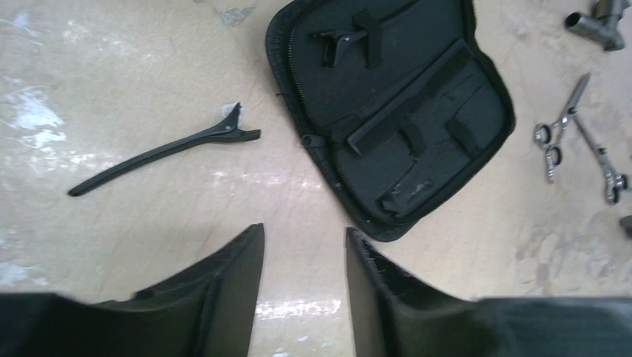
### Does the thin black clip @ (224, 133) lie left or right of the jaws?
Left

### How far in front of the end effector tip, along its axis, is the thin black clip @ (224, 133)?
Approximately 0.081 m

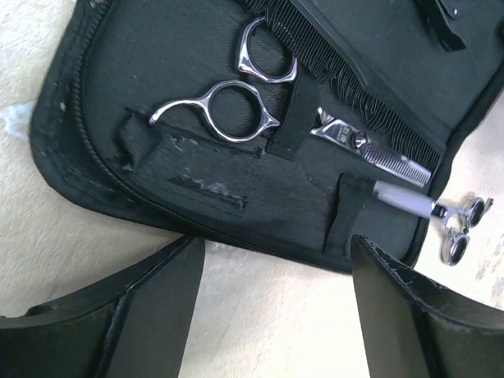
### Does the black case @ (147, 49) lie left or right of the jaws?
Left

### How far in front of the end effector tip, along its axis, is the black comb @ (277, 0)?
Approximately 0.068 m

